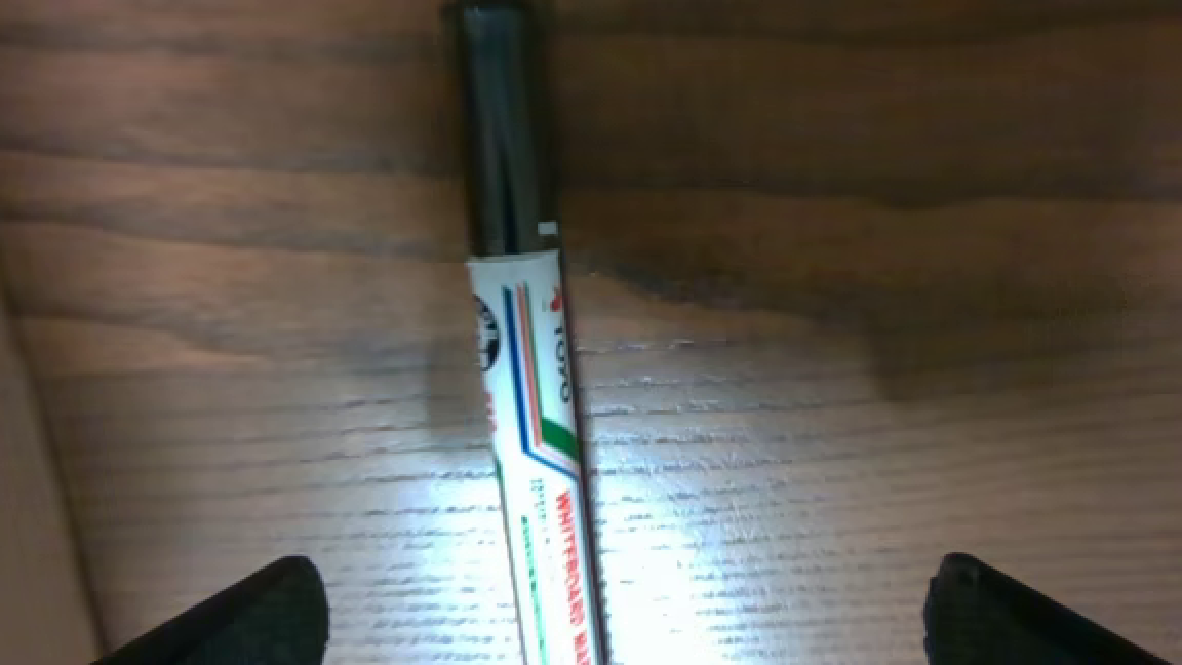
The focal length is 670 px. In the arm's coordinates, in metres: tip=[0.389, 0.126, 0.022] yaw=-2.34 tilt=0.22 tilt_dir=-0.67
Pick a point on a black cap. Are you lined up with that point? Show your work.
Black cap: at (516, 130)
Spot straight below the gripper: (626, 506)
Gap right in the picture ≈ -0.019 m
Gap up in the picture ≈ 0.068 m
Picture right, in the arm's axes = (cos(yaw), sin(yaw)) = (cos(-2.34), sin(-2.34)) = (-0.696, -0.718)
Picture up, in the arm's axes = (-sin(yaw), cos(yaw)) = (0.718, -0.696)
Move = gap right × picture right + gap up × picture up = -0.019 × (-0.696, -0.718) + 0.068 × (0.718, -0.696) = (0.062, -0.034) m
Goal = tip + move = (0.389, 0.126) + (0.062, -0.034) = (0.451, 0.092) m
Length of the move = √(0.062² + (-0.034)²) = 0.071 m
Lined up (within 0.02 m)? 0.071 ≥ 0.02, so no
